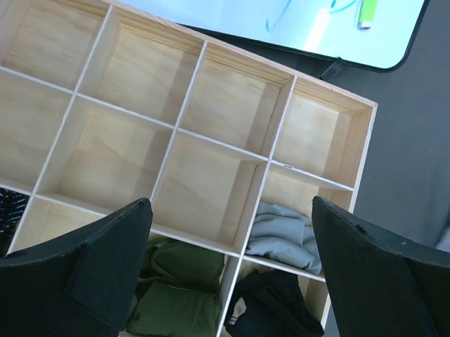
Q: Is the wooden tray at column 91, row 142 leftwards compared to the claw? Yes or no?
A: yes
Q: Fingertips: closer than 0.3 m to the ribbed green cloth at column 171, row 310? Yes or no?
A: yes
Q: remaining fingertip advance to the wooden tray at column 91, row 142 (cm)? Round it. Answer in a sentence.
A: Only counting the approach direction, the wooden tray at column 91, row 142 is forward of the fingertip plane by 15 cm.
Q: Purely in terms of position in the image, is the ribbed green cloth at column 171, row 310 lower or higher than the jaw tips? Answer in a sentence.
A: The ribbed green cloth at column 171, row 310 is lower in the image.
